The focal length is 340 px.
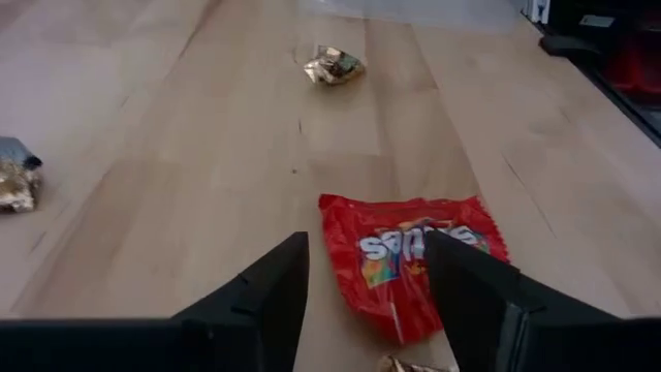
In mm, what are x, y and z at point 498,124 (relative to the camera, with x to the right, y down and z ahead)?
(111, -43, 223)

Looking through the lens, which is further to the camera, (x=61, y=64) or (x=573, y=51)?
(x=573, y=51)

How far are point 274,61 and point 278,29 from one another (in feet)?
0.177

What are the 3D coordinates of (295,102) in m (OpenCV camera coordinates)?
(-0.023, -0.054, 0.209)

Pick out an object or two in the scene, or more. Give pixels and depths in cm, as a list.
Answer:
- flat red candy packet [413,253]: 12.6 cm

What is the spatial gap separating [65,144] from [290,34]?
18.0 cm

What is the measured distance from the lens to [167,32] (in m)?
0.249

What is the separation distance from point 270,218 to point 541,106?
0.725 feet

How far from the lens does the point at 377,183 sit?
0.171 meters

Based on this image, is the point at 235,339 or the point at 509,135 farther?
the point at 509,135

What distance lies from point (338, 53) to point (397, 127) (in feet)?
0.223

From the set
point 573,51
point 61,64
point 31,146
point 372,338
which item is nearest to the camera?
point 372,338

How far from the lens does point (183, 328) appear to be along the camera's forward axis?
0.036 m

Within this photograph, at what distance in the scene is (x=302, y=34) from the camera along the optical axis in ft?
0.904

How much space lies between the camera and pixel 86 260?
0.408ft

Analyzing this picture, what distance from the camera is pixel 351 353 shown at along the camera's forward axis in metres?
0.115

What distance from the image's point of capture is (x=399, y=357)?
11.6 centimetres

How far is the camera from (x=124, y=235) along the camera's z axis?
0.438ft
